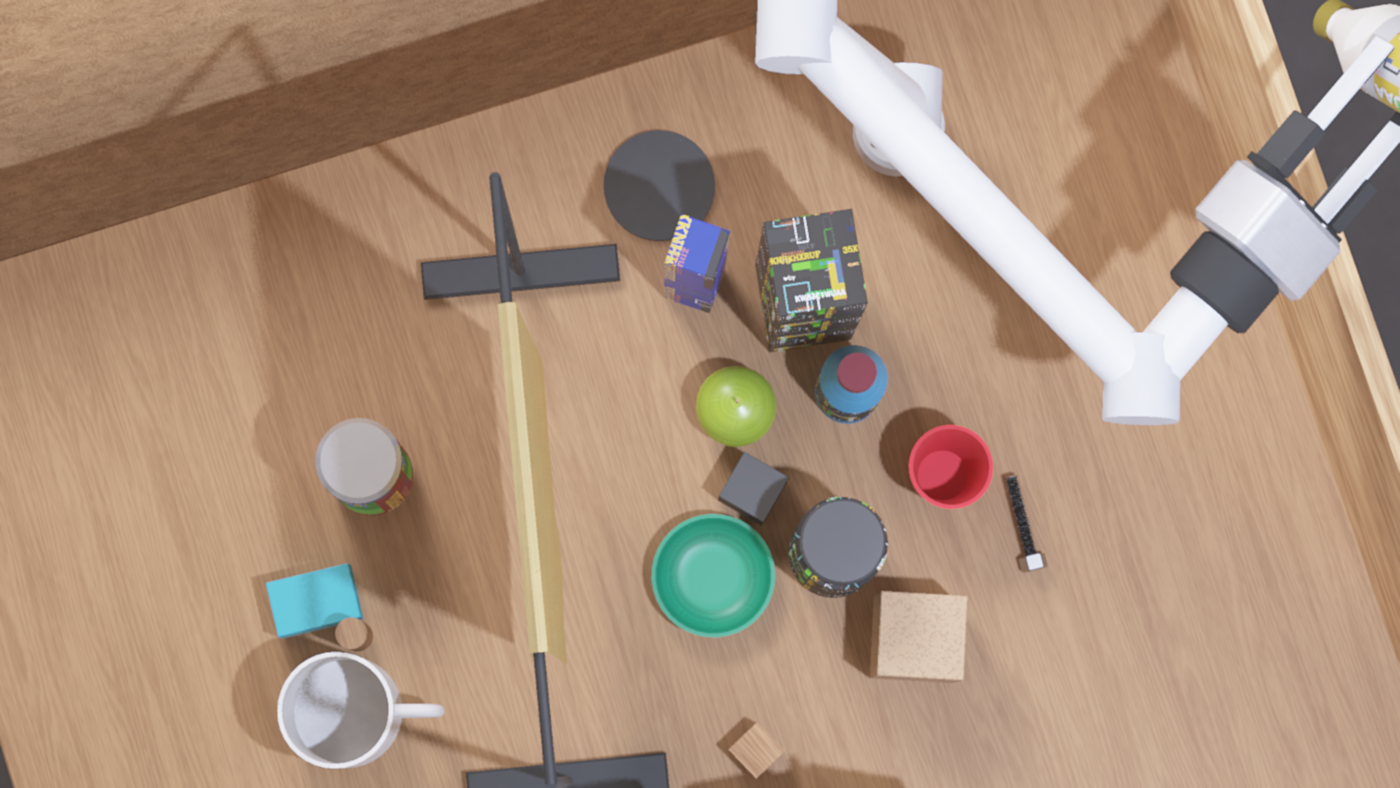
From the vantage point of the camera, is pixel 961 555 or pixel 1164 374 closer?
pixel 1164 374

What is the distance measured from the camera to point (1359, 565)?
2.468 metres

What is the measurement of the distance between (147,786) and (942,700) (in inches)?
25.12

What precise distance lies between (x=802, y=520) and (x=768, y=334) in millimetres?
184

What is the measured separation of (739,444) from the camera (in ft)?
7.991

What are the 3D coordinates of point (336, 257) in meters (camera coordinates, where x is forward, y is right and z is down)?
(2.486, -0.296, -0.111)

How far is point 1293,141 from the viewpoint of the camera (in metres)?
2.168

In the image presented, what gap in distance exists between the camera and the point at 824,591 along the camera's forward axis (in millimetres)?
2389

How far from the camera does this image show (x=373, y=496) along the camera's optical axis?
234.2cm

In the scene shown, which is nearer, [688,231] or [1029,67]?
[688,231]

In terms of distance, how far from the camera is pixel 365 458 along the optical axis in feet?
7.690

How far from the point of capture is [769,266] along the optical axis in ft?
7.562

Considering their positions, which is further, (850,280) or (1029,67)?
(1029,67)

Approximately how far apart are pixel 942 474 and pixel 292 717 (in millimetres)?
555

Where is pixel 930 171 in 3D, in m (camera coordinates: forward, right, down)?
(2.157, 0.163, -0.157)

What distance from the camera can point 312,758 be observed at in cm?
236.2

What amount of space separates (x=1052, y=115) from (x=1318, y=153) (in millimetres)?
845
